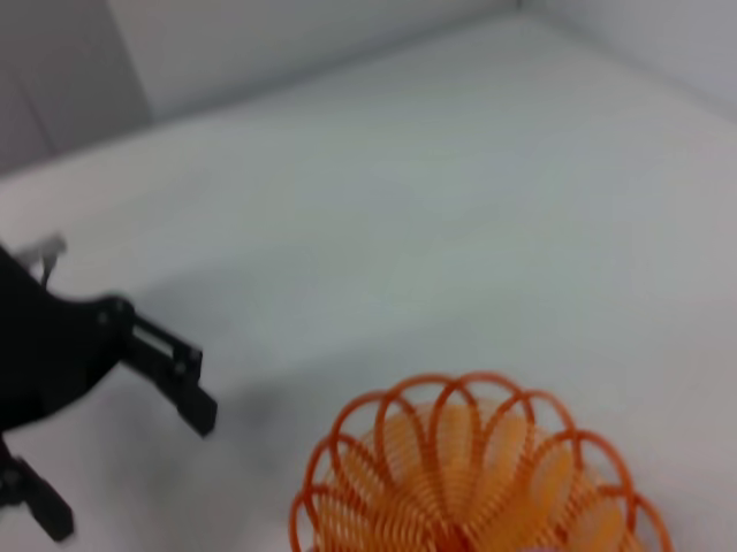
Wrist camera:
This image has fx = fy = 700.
Comparing the spot at pixel x=68, y=123 with the spot at pixel x=15, y=223, the object at greater depth is the spot at pixel x=68, y=123.
From the camera's viewpoint, the farther of the spot at pixel x=454, y=214 and the spot at pixel x=24, y=369 is the spot at pixel x=454, y=214.
Out of the spot at pixel x=191, y=185 and the spot at pixel x=561, y=213, closest to the camera is the spot at pixel x=561, y=213.
The spot at pixel x=336, y=28 is at a depth of seventy-three centimetres.
The actual distance between the spot at pixel x=24, y=369 and the spot at pixel x=454, y=214 is close to thirty centimetres.
